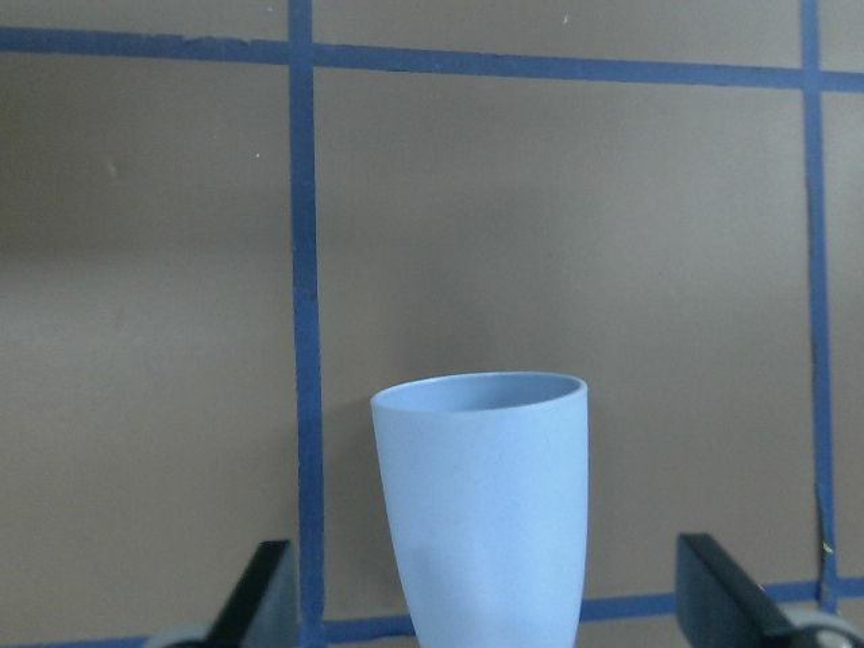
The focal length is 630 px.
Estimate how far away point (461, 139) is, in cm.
27.9
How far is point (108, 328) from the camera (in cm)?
25.4
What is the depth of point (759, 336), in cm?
29.9
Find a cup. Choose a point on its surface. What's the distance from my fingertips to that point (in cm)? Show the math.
Where the fingertips would meet: pixel (481, 551), depth ≈ 16.0 cm
Cup: pixel (483, 451), depth ≈ 20.3 cm
Forward = object depth − fingertip depth = 20.3 − 16.0 = 4.3 cm
Right of the fingertips ≈ 0.4 cm
Down from the fingertips ≈ -1.7 cm
Total distance = √(forward² + right² + down²) = √(4.3² + 0.4² + (-1.7)²) = 4.6 cm
